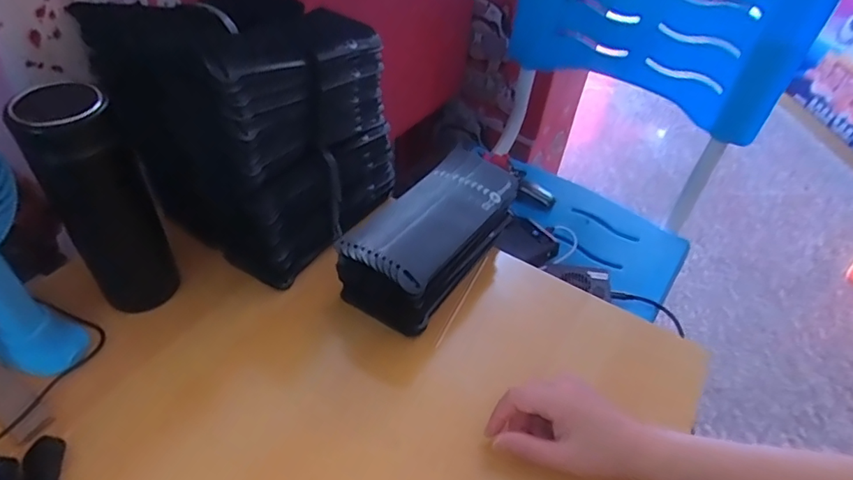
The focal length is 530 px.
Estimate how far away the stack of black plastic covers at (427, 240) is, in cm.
56.1
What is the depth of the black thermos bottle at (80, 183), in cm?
47.1
